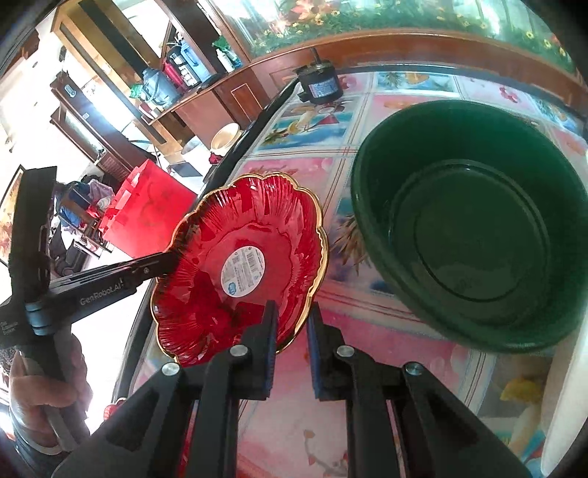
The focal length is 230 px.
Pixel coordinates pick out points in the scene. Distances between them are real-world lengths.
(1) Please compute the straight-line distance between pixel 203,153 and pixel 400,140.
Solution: 166.8 centimetres.
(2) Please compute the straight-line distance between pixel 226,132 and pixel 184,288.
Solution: 83.6 centimetres.
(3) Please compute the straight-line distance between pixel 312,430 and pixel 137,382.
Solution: 21.9 centimetres.
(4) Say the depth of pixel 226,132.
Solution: 81.8 centimetres.
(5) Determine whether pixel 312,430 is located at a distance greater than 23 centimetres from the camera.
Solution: No.
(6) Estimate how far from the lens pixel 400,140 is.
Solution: 15.6 centimetres.
